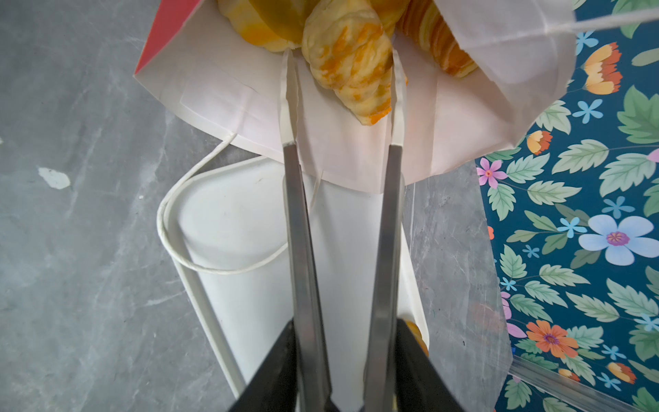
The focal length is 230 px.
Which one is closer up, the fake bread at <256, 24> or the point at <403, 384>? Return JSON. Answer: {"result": "point at <403, 384>"}
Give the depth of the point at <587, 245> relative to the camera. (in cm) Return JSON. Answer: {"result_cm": 40.9}
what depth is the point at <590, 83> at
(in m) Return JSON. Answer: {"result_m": 0.338}
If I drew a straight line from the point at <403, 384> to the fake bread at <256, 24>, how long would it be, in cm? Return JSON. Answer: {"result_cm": 19.5}
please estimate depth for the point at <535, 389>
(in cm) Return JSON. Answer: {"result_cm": 54.3}
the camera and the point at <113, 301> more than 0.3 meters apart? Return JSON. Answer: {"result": false}
